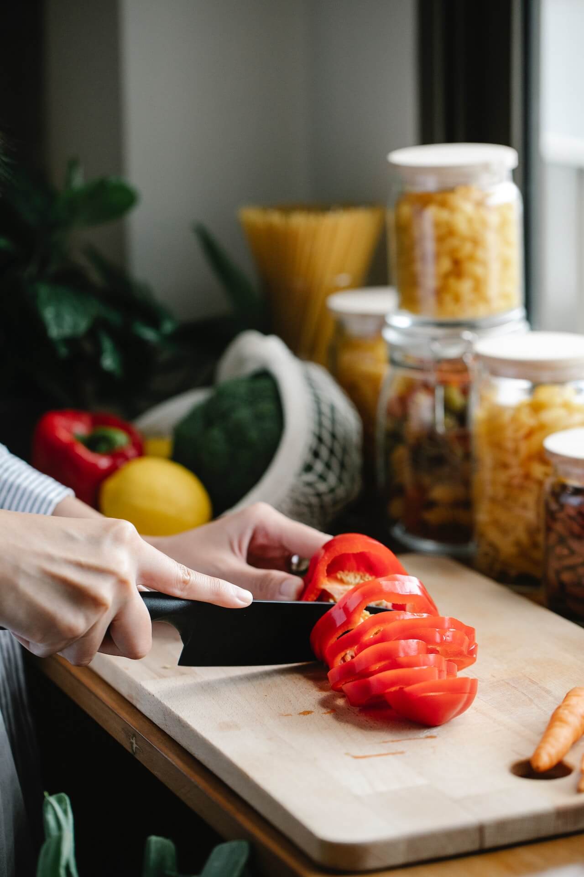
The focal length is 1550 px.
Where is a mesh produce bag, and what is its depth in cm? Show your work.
Pixel: (305, 435)
Endpoints: (264, 335), (331, 519)
Size in pixels = sqrt((331 - 264)**2 + (519 - 335)**2) = 196 px
True size ~ 16.7 cm
Distance from the camera = focal length * true size / size in pixels = 1550 * 16.7 / 196 = 132.1 cm
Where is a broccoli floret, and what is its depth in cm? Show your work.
Pixel: (232, 438)
Endpoints: (213, 509), (263, 371)
Size in pixels = sqrt((263 - 213)**2 + (509 - 371)**2) = 147 px
True size ~ 12.7 cm
Distance from the camera = focal length * true size / size in pixels = 1550 * 12.7 / 147 = 133.9 cm
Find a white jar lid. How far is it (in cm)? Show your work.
Pixel: (454, 157)
Endpoints: (387, 157), (517, 155)
Size in pixels = sqrt((517 - 387)**2 + (157 - 155)**2) = 130 px
True size ~ 10.3 cm
Distance from the camera = focal length * true size / size in pixels = 1550 * 10.3 / 130 = 122.8 cm
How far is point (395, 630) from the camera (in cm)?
98.2
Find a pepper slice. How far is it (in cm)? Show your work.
Pixel: (364, 597)
Endpoints: (310, 635), (421, 583)
Size in pixels = sqrt((421 - 310)**2 + (635 - 583)**2) = 123 px
True size ~ 8.0 cm
Distance from the camera = focal length * true size / size in pixels = 1550 * 8.0 / 123 = 100.8 cm
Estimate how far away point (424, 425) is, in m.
1.273
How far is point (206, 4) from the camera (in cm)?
164.2
